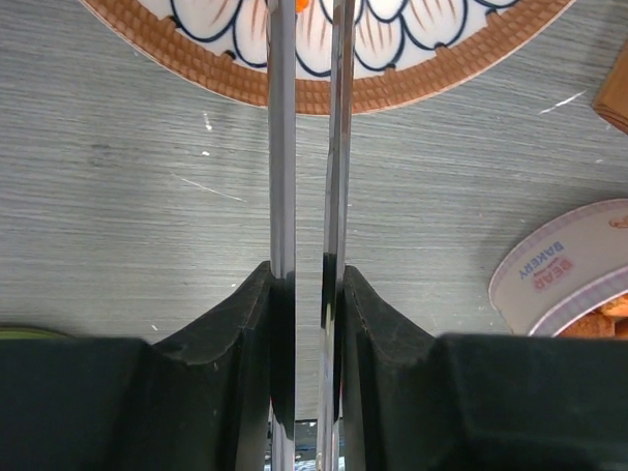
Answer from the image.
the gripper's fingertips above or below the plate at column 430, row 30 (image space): below
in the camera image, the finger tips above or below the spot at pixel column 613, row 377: above
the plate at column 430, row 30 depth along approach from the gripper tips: 0.076 metres
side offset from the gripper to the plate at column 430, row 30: right 0.048 metres
